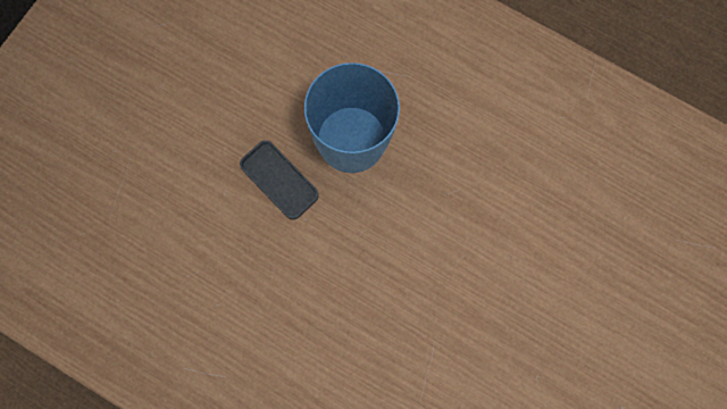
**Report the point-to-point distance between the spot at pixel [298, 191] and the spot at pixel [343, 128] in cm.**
7.7

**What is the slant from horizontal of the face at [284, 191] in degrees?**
0

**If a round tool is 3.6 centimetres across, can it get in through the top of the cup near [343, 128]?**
Yep.

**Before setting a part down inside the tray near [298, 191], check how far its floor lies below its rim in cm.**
0.8

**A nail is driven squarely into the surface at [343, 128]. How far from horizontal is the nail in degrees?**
90

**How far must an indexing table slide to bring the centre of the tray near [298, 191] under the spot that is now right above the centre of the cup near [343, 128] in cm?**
8.2

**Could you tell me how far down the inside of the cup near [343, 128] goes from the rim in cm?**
8.9

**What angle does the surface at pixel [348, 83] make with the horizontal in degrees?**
86

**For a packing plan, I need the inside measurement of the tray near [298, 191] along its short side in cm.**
3.5

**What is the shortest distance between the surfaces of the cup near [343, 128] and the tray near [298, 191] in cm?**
2.5

